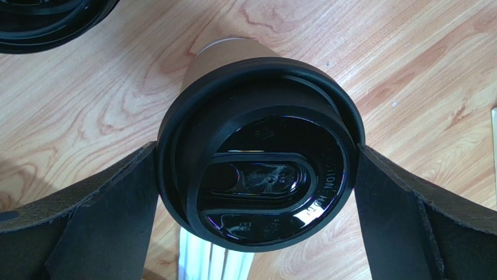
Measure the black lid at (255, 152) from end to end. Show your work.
Actual size ~ 7.7 cm
Endpoints: (160, 131), (355, 175)
Size in pixels = sqrt((355 - 160)**2 + (175 - 131)**2) = 200 px
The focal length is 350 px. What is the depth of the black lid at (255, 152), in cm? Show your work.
Depth = focal length * actual size / size in pixels = 350 * 7.7 / 200 = 13.5 cm
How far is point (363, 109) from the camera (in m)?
0.254
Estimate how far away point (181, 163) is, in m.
0.126
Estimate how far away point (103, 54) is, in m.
0.203
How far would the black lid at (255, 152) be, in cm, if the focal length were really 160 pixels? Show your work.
Depth = focal length * actual size / size in pixels = 160 * 7.7 / 200 = 6.2 cm
